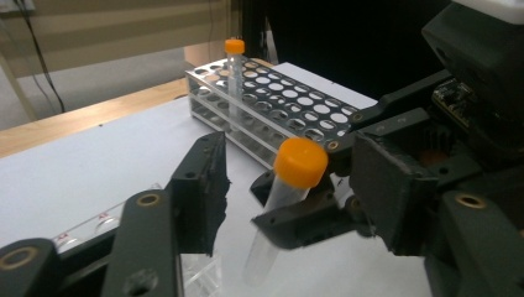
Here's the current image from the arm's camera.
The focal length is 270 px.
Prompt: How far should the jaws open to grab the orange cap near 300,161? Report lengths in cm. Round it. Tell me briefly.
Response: From the image, the width of the orange cap near 300,161 is estimated at 2 centimetres.

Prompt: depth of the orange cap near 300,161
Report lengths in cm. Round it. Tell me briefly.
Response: The z-distance from the camera to the orange cap near 300,161 is 11 centimetres.

